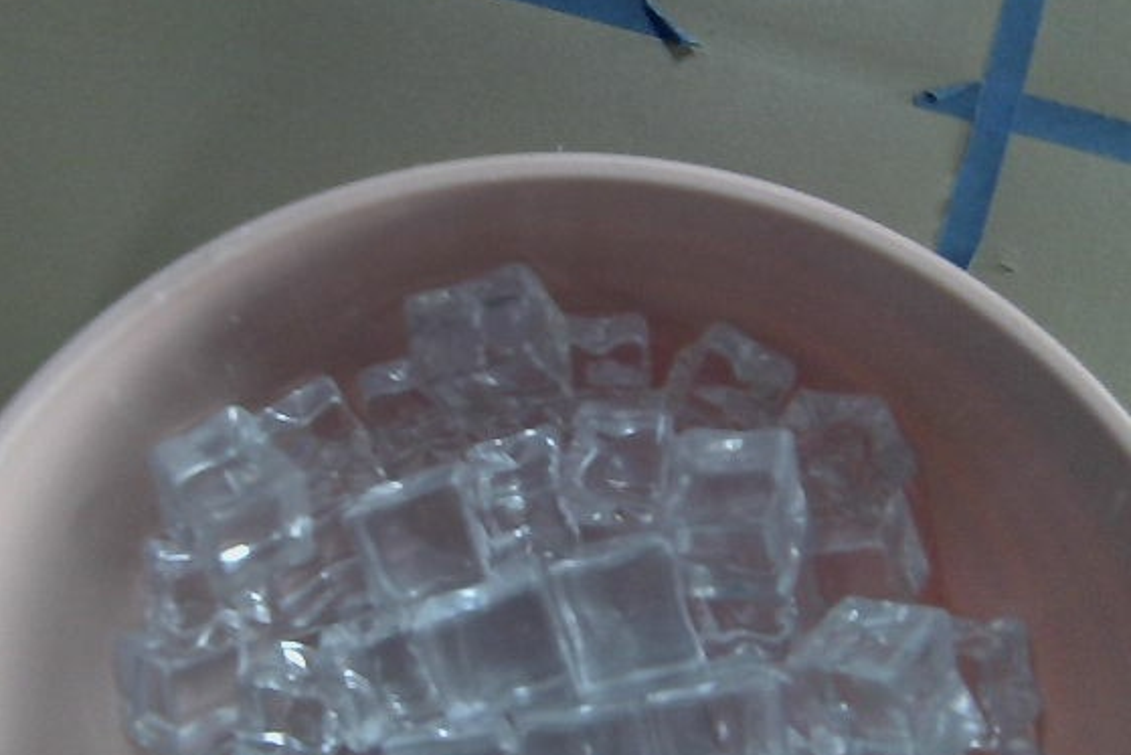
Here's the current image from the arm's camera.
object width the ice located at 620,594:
21 mm
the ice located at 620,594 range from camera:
161 mm
